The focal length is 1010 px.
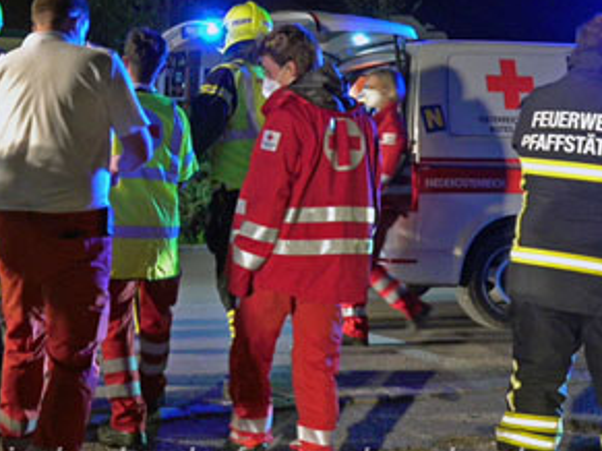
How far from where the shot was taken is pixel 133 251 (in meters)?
4.91

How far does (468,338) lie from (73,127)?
15.2 feet

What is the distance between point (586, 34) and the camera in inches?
163

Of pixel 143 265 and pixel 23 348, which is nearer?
pixel 23 348

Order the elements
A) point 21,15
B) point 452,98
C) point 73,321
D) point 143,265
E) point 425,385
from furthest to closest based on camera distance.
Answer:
1. point 21,15
2. point 452,98
3. point 425,385
4. point 143,265
5. point 73,321

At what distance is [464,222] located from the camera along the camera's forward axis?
7706 millimetres

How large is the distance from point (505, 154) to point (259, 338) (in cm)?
392

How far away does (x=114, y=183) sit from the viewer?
4.71m

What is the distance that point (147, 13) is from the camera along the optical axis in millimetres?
17125

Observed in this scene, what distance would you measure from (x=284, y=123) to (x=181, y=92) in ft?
23.7

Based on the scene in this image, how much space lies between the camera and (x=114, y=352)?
4.87 meters

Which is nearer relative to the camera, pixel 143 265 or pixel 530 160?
pixel 530 160

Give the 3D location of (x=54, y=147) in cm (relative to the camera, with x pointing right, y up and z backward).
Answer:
(-98, 31, -396)

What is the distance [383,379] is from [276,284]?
244cm

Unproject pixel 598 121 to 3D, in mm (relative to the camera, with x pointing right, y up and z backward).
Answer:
(1128, 400, -3975)

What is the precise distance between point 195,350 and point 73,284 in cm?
324

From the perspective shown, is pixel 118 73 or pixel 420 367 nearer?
pixel 118 73

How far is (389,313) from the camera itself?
345 inches

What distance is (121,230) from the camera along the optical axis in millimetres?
4900

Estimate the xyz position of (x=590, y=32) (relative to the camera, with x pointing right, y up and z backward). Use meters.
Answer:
(1.14, 0.77, -4.11)

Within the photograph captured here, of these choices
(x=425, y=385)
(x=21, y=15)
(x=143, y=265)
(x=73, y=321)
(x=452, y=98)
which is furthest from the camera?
(x=21, y=15)

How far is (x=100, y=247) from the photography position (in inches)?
161

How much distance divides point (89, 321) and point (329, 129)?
50.6 inches
